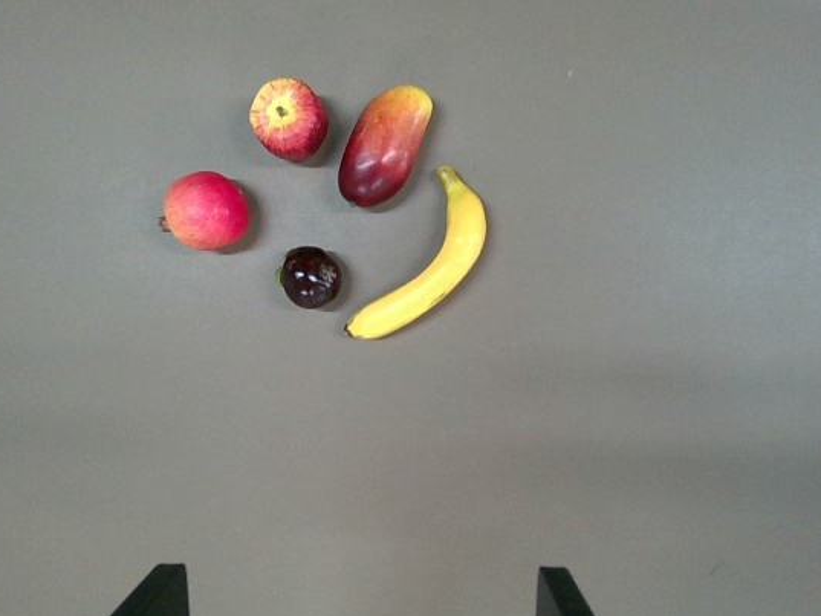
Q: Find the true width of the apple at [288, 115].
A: 0.066 m
